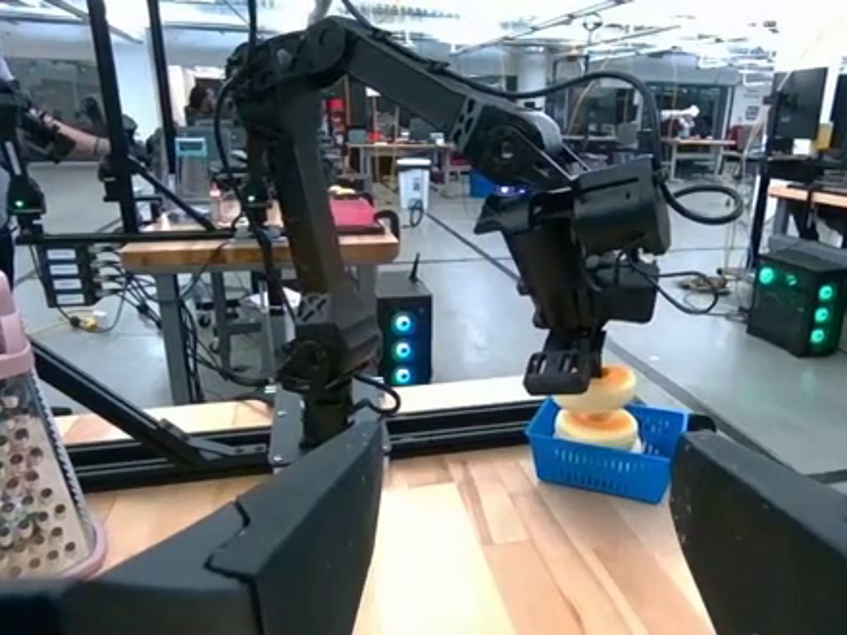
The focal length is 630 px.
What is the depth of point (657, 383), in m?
2.974
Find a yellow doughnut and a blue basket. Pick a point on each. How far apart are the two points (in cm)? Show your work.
Yellow doughnut: at (611, 393), depth: about 61.5 cm
Blue basket: at (632, 474), depth: about 60.5 cm
Difference in the image plane: about 8.0 cm
Depth difference = 61.5 - 60.5 = 1.0 cm
Total distance = sqrt(difference in the image plane^2 + depth difference^2) = sqrt(8.0^2 + 1.0^2) = 8.1 cm
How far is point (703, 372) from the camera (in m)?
3.107
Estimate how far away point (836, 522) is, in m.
0.069
